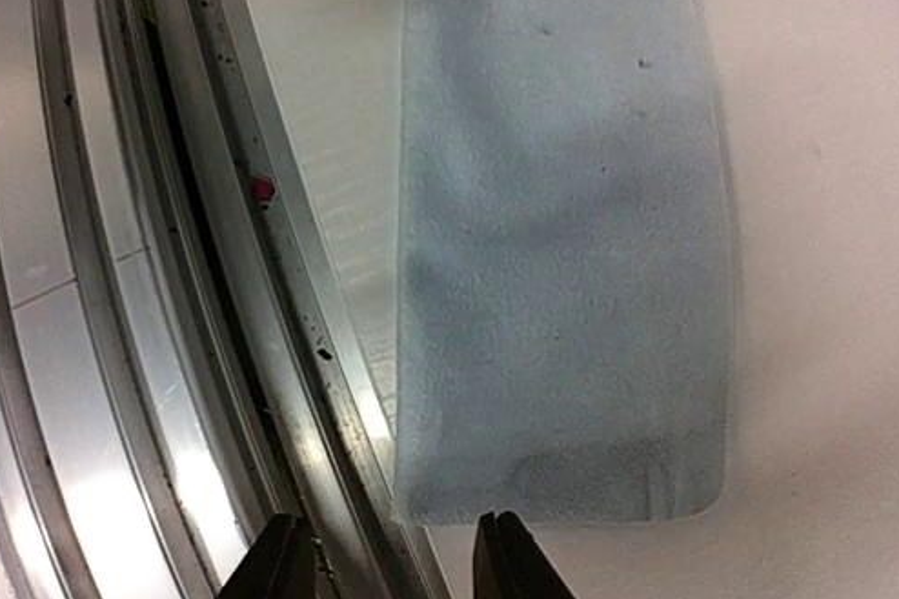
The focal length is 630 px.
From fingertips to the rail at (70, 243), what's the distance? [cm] 8.9
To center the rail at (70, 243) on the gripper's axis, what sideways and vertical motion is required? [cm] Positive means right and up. (-6.9, 3.1)
